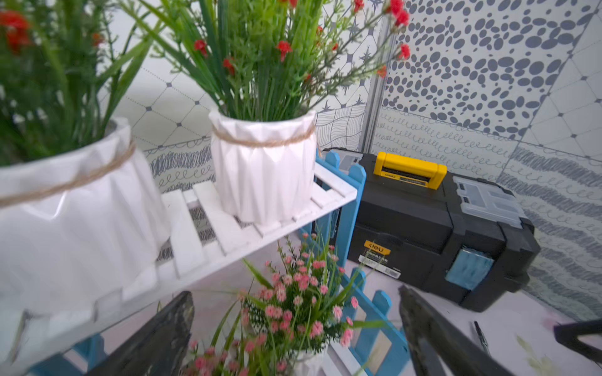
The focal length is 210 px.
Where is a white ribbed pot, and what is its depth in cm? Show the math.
Pixel: (264, 176)
Edges: (262, 122), (262, 223)
Span in pixels = 223 − 122 = 101 px
True span ≈ 7.6 cm
Distance = focal length × true span / span in pixels = 210 × 7.6 / 101 = 15.8 cm
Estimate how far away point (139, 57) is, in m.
0.129
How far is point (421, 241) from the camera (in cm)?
37.6
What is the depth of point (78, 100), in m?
0.116
